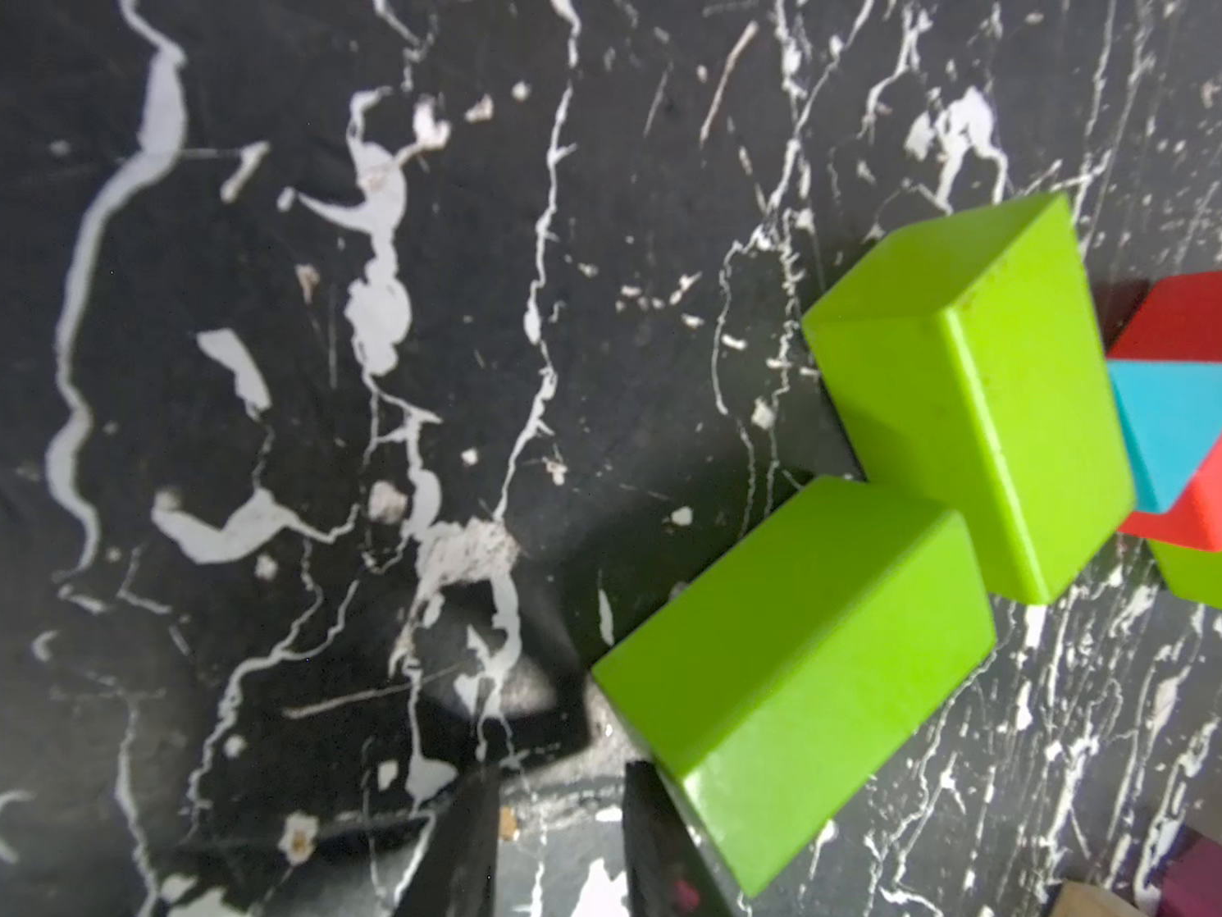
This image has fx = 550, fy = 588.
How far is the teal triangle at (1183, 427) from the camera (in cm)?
10.1
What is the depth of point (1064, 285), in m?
0.085
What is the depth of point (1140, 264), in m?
0.139
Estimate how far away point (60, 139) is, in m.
0.063
